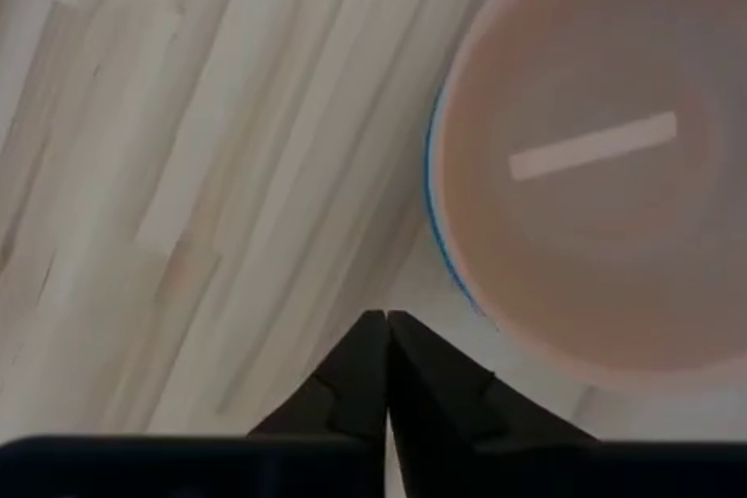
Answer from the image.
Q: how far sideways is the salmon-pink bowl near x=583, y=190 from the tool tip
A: 10.6 cm right
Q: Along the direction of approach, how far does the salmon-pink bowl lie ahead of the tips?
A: 15.4 cm
